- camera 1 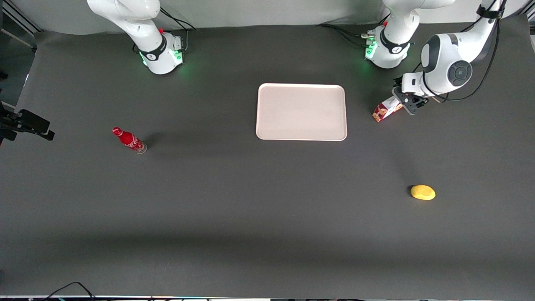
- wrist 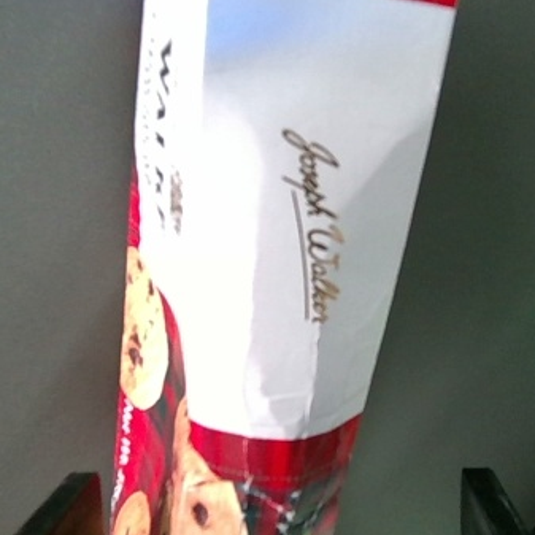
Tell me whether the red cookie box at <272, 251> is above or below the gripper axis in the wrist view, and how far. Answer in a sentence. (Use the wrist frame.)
In the gripper's own frame, the red cookie box at <272, 251>'s up/down displacement from the approach line is 6.7 cm up.
